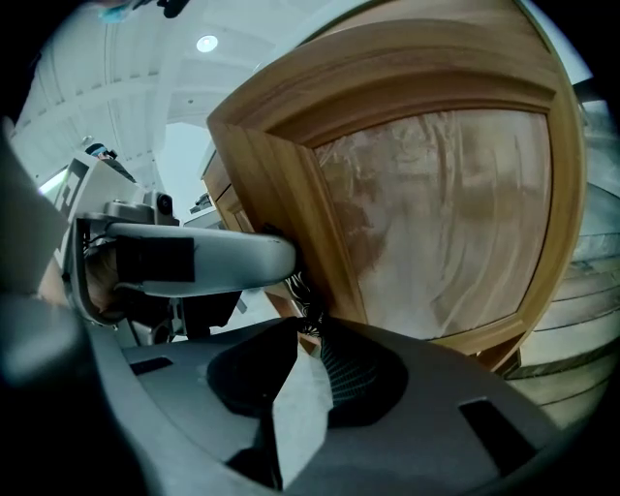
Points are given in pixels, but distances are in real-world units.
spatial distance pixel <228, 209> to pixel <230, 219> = 1.1 inches
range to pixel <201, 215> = 31.6 inches
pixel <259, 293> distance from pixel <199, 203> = 90.0 inches
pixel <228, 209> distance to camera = 12.1 inches
